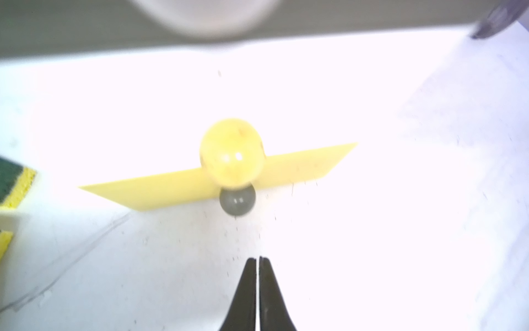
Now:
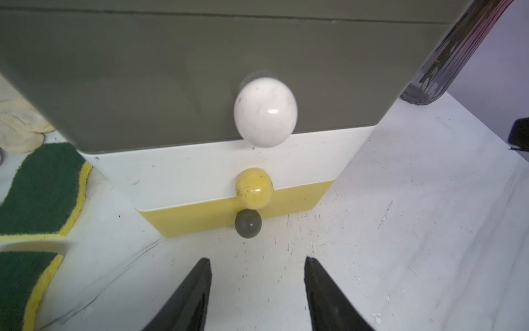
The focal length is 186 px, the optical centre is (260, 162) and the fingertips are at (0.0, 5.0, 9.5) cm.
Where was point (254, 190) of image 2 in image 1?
[230, 158]
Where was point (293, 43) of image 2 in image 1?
out of view
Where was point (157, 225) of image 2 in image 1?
[115, 199]
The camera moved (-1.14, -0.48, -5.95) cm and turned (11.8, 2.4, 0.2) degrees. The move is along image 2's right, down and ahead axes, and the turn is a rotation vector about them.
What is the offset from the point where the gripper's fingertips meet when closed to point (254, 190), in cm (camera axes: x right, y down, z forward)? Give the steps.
Match in image 1: (230, 158)
Lens distortion: small
Corrected for the turn = (230, 158) rotated by (-11.8, -2.4, -0.2) degrees = (221, 197)
Parallax in x = 221 - 254 = -33 px
Pixels from centre = 221 - 260 = -39 px
Depth = (focal length * move right - pixels from centre * move ahead) / parallax = (186 * (-1.14) - (-39) * (-5.95)) / (-33) = (-212.04 - 232.05) / (-33) = -444.09 / (-33) = 13.5 cm
Right of the camera = (x - centre x) * depth / focal length = (254 - 260) * 13.5 / 186 = -0.4 cm
Down from the camera = (y - centre y) * depth / focal length = (190 - 162) * 13.5 / 186 = 2.0 cm
From the fingertips = (right, down, depth) - fingertips = (-0.4, 2.0, 13.5) - (0.0, 5.0, 9.5) = (-0.4, -3.0, 4.0) cm
Between the fingers? no
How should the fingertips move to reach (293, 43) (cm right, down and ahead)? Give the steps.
Match in image 1: out of view, so can't triangulate
Estimated depth: about 7.7 cm
Right of the camera: about 1.4 cm
Down from the camera: about -4.7 cm
From the fingertips = (right, down, depth) - fingertips = (1.4, -4.7, 7.7) - (0.0, 5.0, 9.5) = (1.4, -9.7, -1.8) cm
Between the fingers? no
